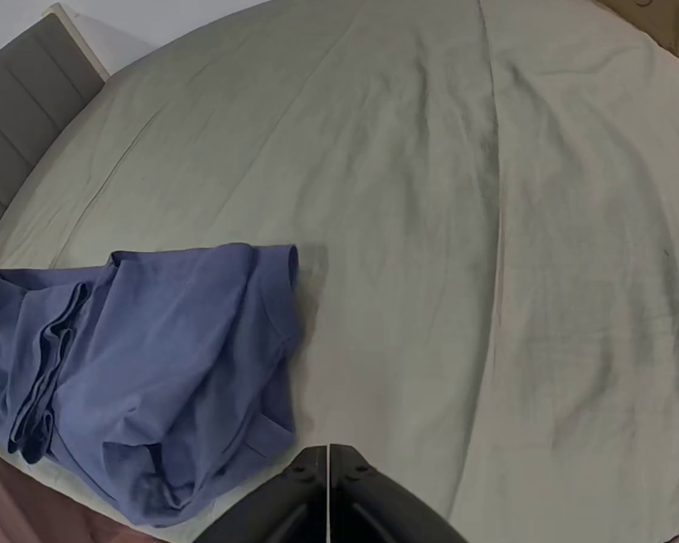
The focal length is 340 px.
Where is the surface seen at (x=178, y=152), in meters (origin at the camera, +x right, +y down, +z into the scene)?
(-0.194, -0.150, 0.378)

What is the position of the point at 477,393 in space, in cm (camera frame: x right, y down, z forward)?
(7.3, 6.3, 16.4)

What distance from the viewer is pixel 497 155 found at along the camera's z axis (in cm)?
25.1

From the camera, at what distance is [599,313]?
0.553 feet

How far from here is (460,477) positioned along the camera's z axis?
0.470 feet

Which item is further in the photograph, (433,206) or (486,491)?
(433,206)

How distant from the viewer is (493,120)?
0.905 feet

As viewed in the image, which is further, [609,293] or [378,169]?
[378,169]

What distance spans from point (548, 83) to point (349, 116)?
0.22m

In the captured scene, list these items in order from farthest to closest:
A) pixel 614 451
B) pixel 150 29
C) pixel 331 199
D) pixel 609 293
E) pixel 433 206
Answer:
pixel 150 29, pixel 331 199, pixel 433 206, pixel 609 293, pixel 614 451

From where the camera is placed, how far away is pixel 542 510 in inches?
4.86

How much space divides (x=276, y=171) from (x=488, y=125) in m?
0.19

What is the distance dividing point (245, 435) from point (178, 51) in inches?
38.01

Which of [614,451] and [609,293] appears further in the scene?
[609,293]

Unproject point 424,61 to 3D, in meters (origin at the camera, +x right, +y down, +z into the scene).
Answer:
(0.103, -0.255, 0.363)

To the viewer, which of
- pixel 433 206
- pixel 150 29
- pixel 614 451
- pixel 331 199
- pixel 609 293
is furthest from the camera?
pixel 150 29

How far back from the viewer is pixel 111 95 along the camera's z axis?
72.2 centimetres

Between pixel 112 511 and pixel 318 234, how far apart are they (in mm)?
252

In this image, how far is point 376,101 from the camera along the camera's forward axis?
1.082ft

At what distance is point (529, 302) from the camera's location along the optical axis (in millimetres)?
184

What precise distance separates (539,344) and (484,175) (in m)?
0.14

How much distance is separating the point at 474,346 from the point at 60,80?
128.1 centimetres

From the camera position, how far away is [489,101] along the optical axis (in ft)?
0.96
